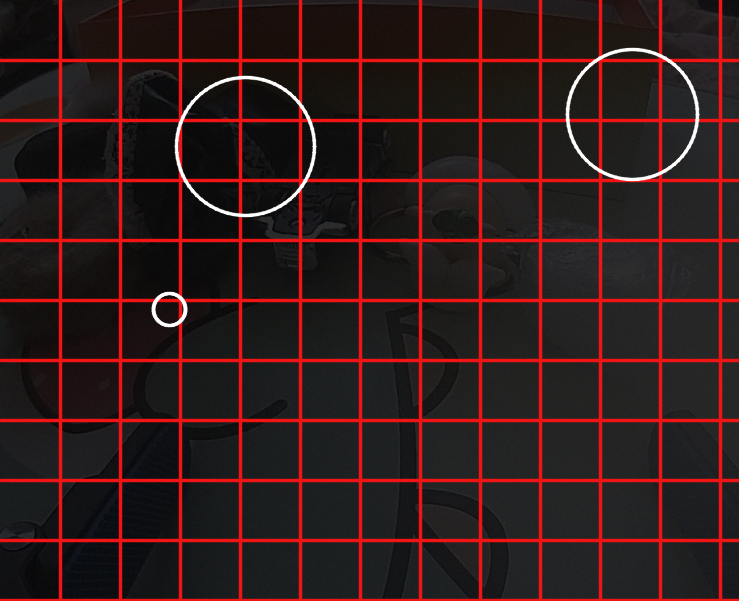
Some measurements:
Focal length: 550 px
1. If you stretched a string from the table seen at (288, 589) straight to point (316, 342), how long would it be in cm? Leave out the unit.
6.8
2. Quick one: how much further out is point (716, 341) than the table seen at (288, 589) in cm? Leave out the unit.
3.5
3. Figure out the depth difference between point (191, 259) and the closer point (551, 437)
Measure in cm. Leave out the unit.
3.3
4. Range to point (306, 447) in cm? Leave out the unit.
12.2
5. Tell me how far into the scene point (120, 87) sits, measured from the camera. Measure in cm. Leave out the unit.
19.4
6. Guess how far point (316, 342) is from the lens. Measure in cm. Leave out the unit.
14.6
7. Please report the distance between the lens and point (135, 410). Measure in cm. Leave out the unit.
13.1
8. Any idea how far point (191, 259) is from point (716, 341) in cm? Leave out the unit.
15.2
